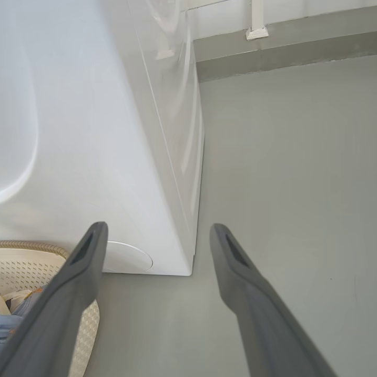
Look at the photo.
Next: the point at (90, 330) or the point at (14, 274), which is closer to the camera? the point at (90, 330)
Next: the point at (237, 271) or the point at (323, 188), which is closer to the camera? the point at (237, 271)
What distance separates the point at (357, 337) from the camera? 35 cm
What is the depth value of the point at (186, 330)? 38 cm
